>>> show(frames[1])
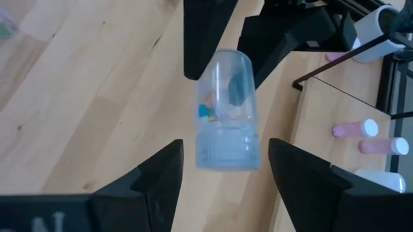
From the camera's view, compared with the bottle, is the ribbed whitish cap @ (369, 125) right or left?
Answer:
right
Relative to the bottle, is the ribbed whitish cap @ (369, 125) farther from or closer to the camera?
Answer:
farther
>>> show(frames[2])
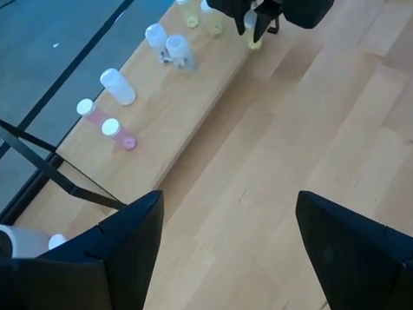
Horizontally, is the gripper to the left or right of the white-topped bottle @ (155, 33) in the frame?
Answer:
right
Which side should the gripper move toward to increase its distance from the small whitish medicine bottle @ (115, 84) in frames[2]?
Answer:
right
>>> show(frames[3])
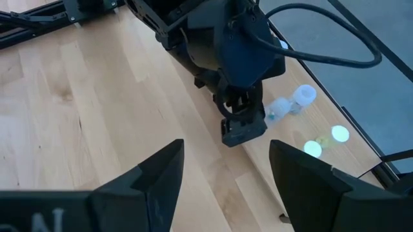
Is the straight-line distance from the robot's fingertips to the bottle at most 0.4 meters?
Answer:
Yes
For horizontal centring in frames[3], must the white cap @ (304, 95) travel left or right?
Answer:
left
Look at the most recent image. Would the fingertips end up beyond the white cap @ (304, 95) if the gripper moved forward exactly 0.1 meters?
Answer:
No
